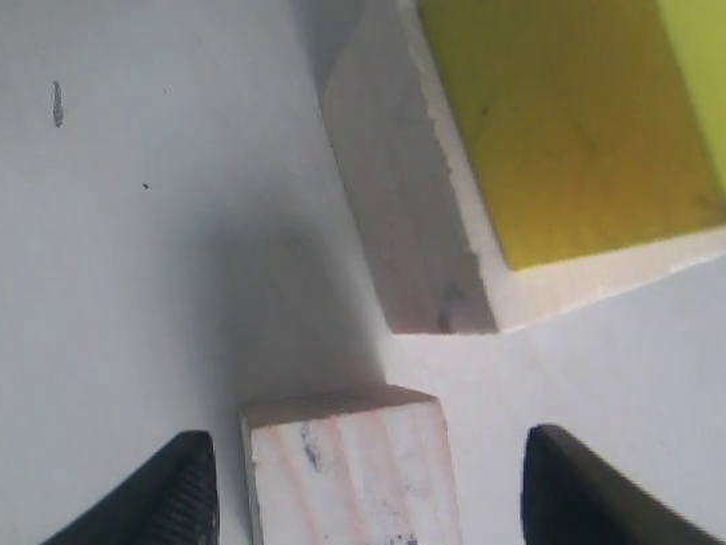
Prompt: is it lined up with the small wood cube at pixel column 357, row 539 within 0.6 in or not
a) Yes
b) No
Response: b) No

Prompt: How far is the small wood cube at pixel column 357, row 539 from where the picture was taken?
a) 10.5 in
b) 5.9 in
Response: b) 5.9 in

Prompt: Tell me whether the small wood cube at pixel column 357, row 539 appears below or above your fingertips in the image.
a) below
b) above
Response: a) below

